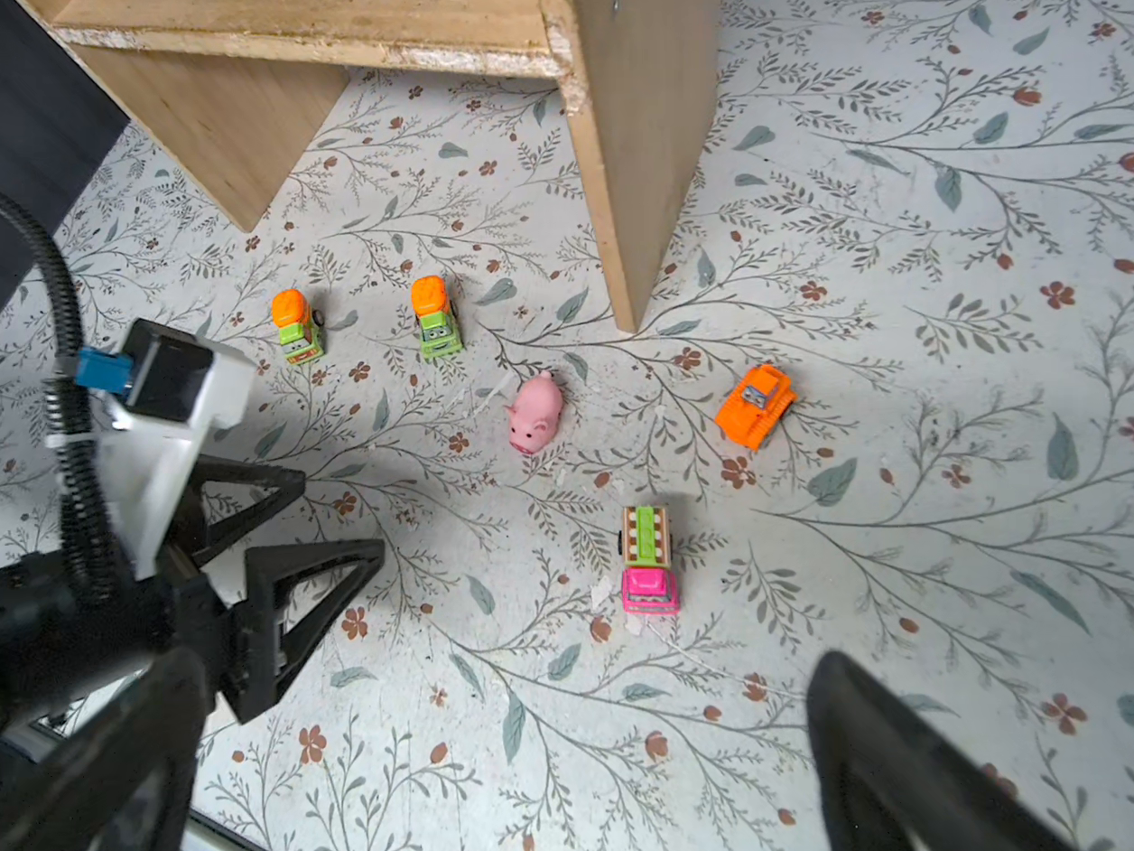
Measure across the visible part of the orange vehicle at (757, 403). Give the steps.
True span ≈ 4.6 cm
Edge pixels: (731, 439), (782, 371)
Span in the image = √((782 − 731)² + (439 − 371)²) = 85 px
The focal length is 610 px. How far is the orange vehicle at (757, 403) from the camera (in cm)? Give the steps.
Depth = focal length × true span / span in the image = 610 × 4.6 / 85 = 33.0 cm
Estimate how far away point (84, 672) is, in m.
0.233
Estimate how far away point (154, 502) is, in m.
0.246
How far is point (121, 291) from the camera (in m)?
0.600
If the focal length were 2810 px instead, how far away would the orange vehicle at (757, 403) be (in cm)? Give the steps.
Depth = focal length × true span / span in the image = 2810 × 4.6 / 85 = 152.1 cm
